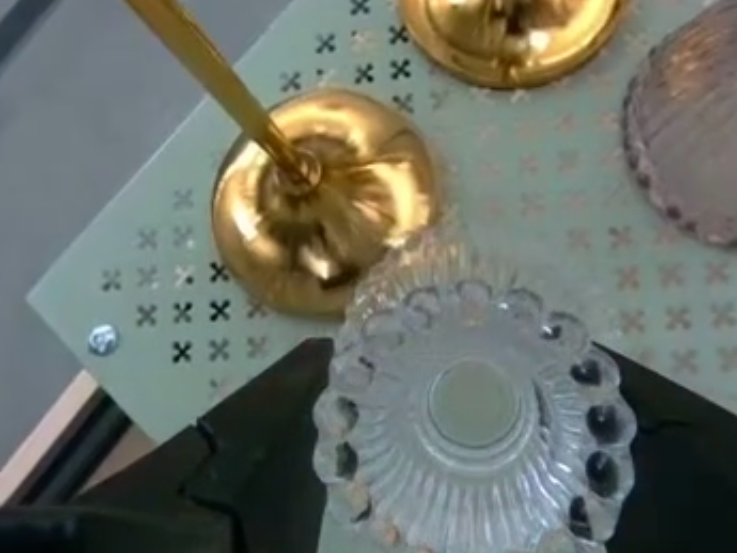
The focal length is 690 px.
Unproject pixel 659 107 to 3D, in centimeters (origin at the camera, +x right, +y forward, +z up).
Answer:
(7.4, 17.2, 4.3)

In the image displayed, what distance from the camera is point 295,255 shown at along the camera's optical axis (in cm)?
18.8

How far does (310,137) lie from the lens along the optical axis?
192mm

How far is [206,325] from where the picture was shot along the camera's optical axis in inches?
8.16

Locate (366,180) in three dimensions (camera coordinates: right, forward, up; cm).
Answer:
(0.0, 18.6, 2.6)

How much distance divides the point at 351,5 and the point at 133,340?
0.401 feet

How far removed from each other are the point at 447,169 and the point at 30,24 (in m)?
1.63

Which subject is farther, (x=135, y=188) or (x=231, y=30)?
(x=231, y=30)

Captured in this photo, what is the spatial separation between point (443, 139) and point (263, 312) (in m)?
0.07

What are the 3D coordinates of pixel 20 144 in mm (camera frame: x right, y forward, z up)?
(-738, 1473, 282)

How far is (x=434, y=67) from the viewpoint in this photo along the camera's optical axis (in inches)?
8.08

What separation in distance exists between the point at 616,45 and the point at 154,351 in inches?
6.40

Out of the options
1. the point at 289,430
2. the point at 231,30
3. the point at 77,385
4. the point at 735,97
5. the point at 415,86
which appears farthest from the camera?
the point at 231,30

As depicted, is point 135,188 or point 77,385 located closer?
point 135,188

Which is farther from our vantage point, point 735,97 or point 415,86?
point 415,86

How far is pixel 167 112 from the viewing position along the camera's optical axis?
1.41 metres

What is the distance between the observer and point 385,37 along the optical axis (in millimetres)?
210

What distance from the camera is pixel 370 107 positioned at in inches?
7.73

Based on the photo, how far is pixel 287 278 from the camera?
191 millimetres

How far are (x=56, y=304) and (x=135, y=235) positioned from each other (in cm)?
3.1

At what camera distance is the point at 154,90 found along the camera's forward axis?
142.9cm

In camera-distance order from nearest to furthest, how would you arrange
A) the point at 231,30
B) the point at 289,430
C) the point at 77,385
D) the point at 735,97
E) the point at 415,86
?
the point at 289,430, the point at 735,97, the point at 415,86, the point at 77,385, the point at 231,30

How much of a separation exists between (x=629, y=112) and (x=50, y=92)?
1.54m
